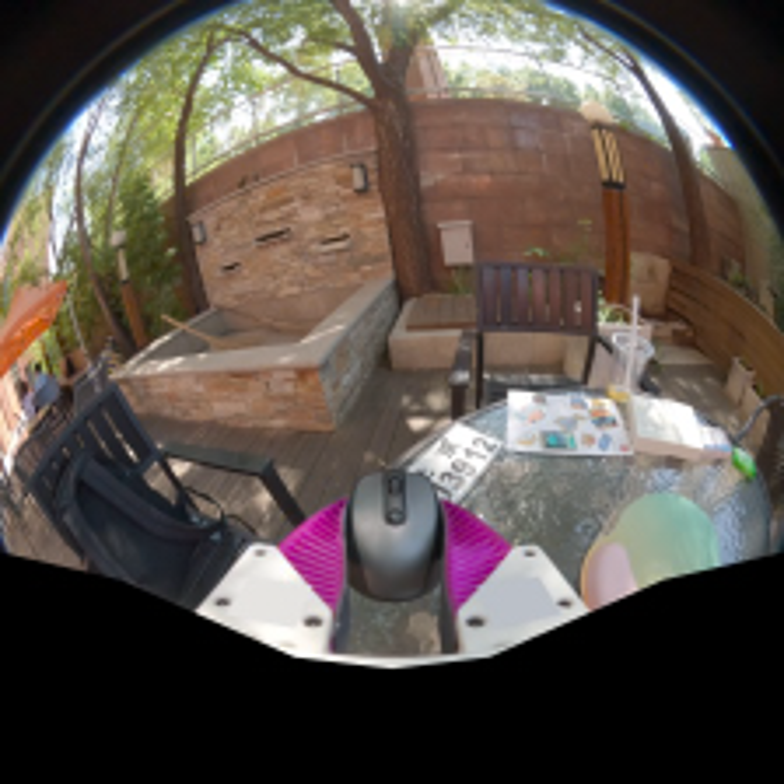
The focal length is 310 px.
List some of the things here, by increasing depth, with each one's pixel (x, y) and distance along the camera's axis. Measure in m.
- clear plastic cup: [628, 365]; 0.404 m
- sticker sheet: [460, 456]; 0.412 m
- sticker sheet: [565, 421]; 0.436 m
- brown wooden chair: [509, 295]; 1.017 m
- wooden bench: [435, 309]; 2.490 m

